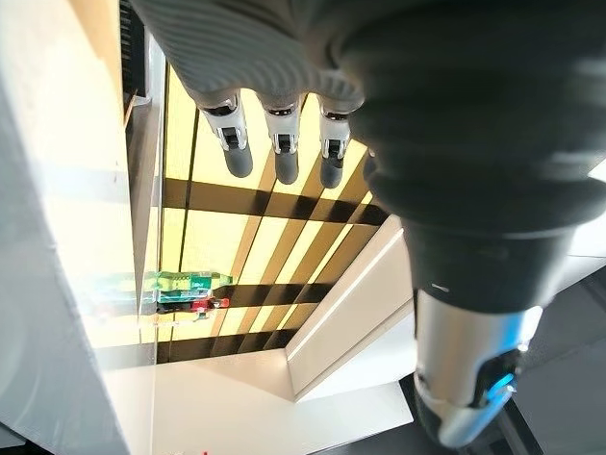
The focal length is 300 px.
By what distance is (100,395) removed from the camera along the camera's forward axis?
0.136 meters

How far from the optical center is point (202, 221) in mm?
872

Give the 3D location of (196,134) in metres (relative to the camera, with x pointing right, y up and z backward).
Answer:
(-0.249, 0.217, -0.723)

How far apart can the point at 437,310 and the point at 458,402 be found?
0.032 m

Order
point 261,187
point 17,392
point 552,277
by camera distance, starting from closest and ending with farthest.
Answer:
1. point 552,277
2. point 17,392
3. point 261,187

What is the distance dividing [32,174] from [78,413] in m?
0.127

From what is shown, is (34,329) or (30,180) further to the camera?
(34,329)

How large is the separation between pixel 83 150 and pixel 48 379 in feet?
0.278

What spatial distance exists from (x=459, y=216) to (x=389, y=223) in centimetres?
99.6

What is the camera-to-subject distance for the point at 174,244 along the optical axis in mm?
899

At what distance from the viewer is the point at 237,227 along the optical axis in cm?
92.3

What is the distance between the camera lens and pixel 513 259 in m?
0.061

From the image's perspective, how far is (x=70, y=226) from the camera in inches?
3.55

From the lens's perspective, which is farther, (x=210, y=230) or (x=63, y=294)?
(x=210, y=230)

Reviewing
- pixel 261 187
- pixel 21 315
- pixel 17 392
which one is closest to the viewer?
pixel 21 315

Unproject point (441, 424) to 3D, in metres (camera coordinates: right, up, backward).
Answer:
(0.043, -0.062, -0.090)

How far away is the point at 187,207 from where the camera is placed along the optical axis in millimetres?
802

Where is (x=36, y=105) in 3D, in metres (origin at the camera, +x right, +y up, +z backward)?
(-0.059, 0.027, -0.069)

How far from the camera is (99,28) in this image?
12.6 cm

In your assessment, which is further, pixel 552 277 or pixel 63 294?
pixel 63 294

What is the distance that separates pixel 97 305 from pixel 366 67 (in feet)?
0.413

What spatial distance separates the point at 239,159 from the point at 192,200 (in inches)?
27.10

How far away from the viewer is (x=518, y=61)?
0.150ft
